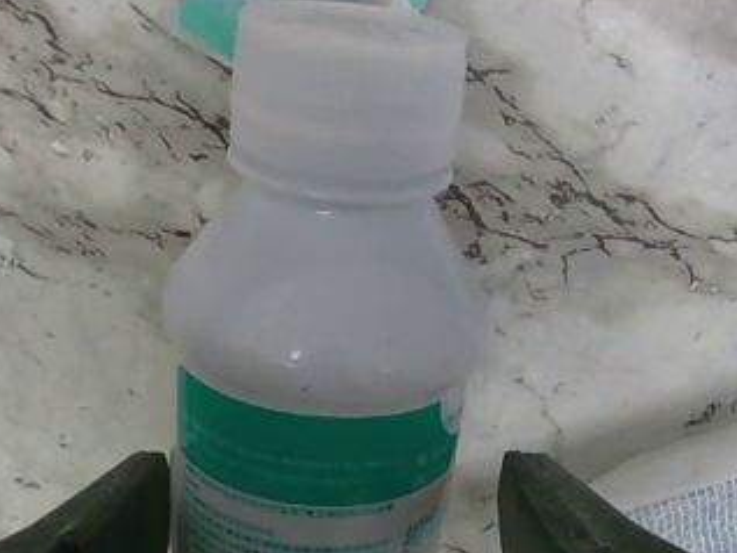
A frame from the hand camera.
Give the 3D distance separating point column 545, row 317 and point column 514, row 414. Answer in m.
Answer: About 0.021 m apart.
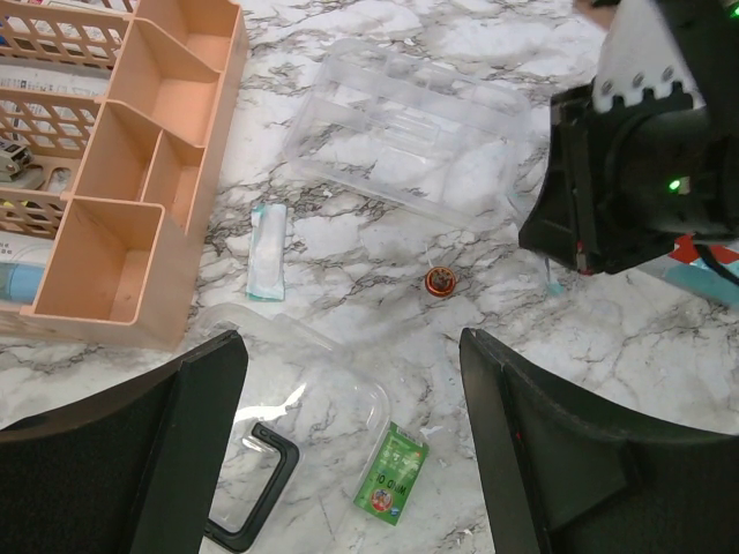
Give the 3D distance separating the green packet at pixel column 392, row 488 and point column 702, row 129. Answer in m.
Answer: About 0.276 m apart.
